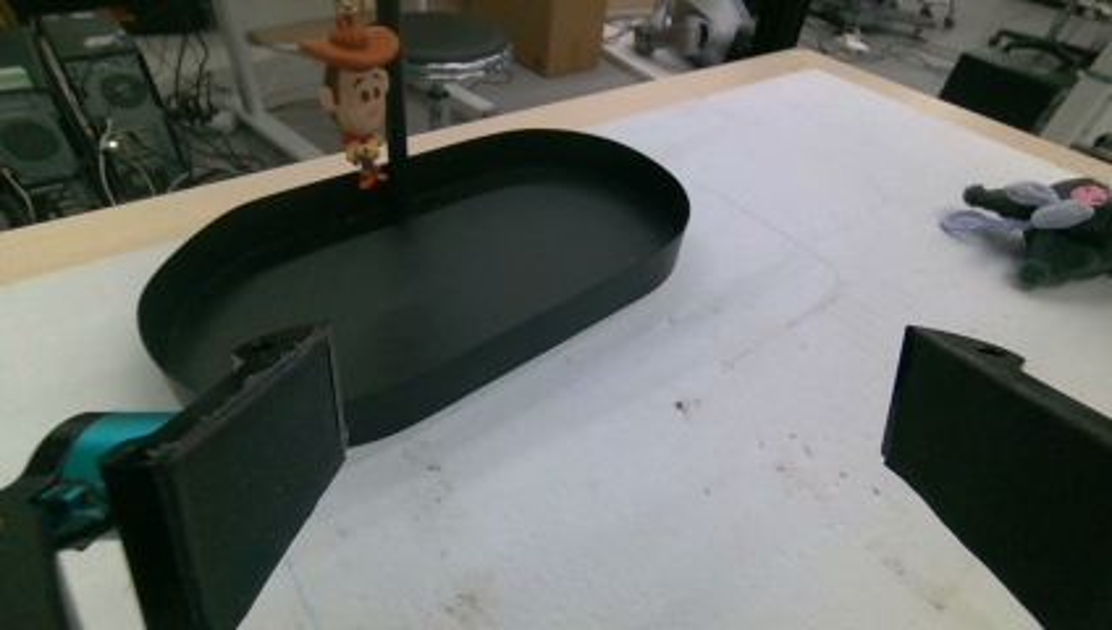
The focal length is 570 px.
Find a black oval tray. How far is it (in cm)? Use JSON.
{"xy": [457, 271], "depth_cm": 32.1}
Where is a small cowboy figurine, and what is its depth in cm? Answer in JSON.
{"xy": [357, 48], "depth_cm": 23.9}
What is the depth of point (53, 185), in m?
1.137
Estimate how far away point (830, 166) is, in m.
0.459
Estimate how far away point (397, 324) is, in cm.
28.8
